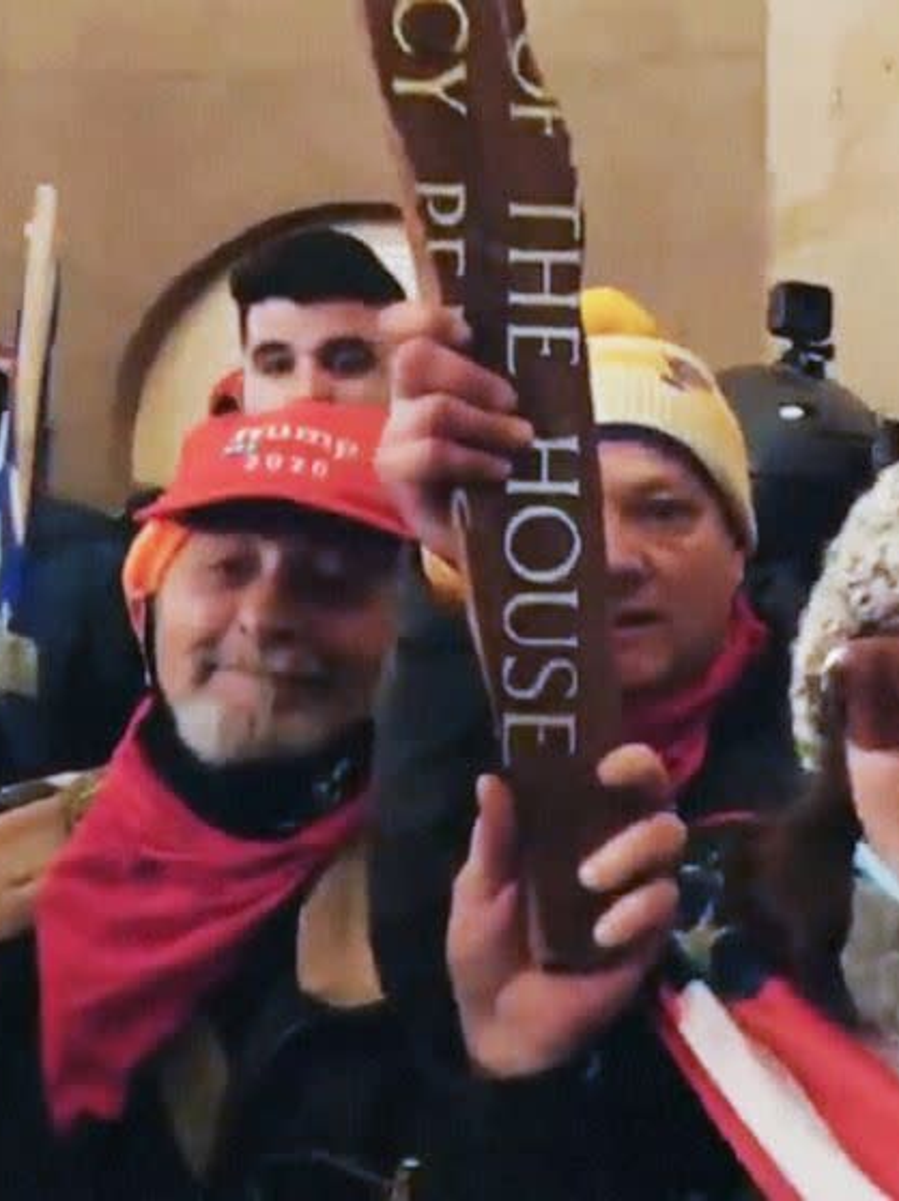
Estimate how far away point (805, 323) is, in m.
1.305
